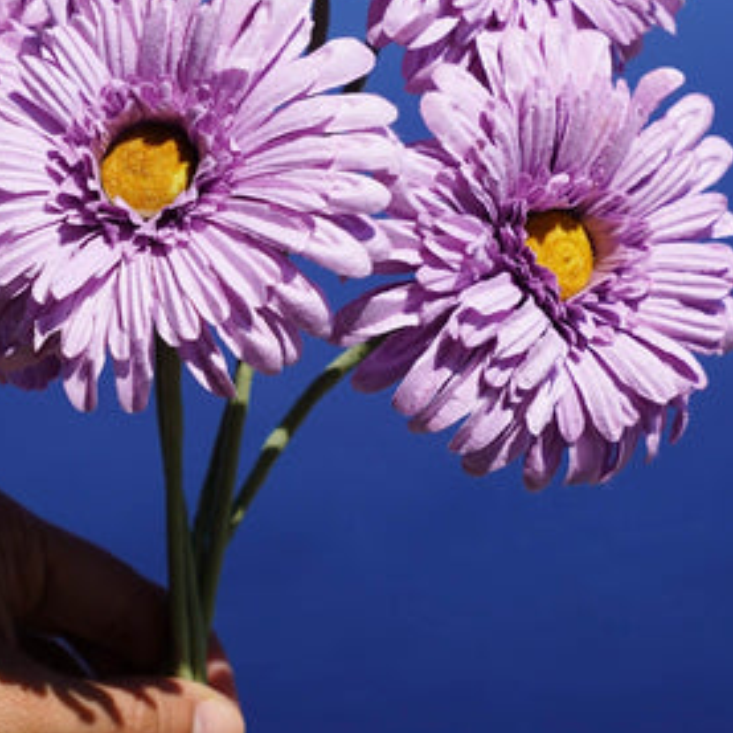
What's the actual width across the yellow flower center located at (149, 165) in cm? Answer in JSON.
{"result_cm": 2.2}
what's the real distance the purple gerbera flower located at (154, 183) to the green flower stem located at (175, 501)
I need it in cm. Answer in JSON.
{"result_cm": 9.0}
